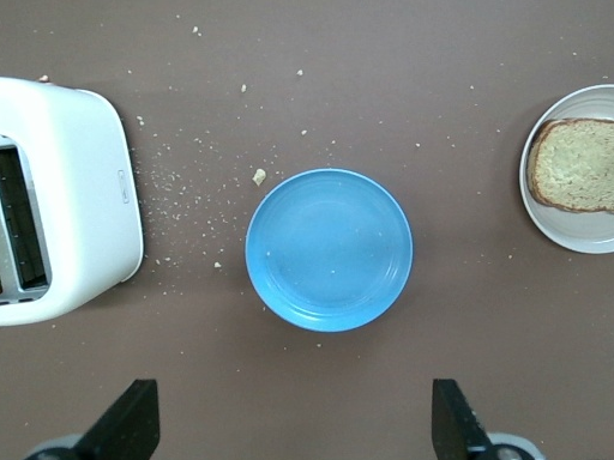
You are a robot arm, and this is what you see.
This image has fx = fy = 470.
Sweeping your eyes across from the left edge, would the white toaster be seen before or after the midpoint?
Before
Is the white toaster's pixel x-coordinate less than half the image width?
Yes
